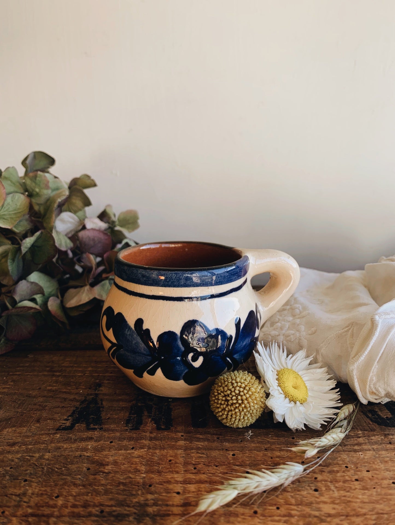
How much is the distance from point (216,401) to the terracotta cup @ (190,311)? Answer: 4.8 centimetres
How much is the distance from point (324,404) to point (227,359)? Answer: 5.7 centimetres
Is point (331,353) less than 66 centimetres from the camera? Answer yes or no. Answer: yes
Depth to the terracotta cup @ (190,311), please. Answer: 23.1 centimetres
